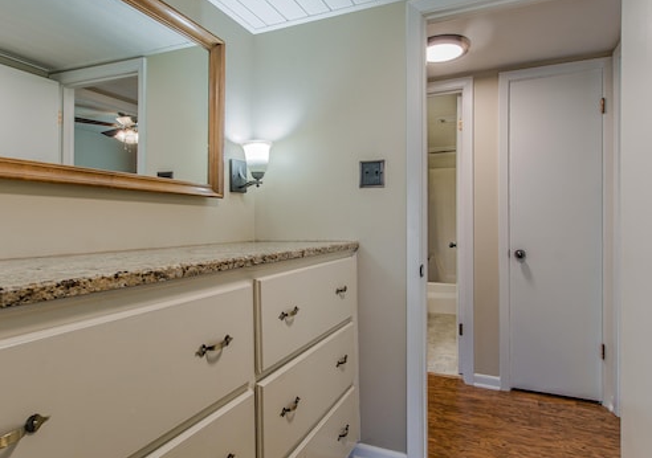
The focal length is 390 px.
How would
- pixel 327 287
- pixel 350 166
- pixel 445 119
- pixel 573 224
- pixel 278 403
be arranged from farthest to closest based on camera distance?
pixel 445 119
pixel 573 224
pixel 350 166
pixel 327 287
pixel 278 403

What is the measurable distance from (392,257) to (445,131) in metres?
3.53

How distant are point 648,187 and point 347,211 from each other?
1.05 m

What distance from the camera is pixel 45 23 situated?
1.04 metres

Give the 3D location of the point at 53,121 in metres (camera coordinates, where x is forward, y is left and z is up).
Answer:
(1.05, 0.77, 0.30)

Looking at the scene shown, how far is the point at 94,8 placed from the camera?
1.17m

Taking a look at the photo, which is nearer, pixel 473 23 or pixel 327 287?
pixel 327 287

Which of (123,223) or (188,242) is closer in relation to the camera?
(123,223)

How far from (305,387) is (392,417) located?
0.66 metres

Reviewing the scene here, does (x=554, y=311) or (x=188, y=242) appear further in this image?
(x=554, y=311)

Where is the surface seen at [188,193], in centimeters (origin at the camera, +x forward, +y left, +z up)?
(150, 54, 14)

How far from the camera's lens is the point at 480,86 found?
2684 millimetres

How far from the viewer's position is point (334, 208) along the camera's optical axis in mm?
1823

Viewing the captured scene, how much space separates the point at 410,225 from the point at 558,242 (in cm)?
136

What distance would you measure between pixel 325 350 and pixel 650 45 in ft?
4.46

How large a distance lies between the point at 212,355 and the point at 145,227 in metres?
0.65

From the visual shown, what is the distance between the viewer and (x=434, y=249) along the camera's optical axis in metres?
5.65

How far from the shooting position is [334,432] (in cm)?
150

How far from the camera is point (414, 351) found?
5.57 ft

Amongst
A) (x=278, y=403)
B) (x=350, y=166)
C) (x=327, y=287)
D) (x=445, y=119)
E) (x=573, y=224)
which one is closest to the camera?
(x=278, y=403)

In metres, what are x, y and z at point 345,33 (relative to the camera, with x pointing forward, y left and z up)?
(1.80, -0.09, 0.91)

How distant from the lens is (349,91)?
5.90 feet

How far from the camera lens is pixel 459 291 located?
2.78 m
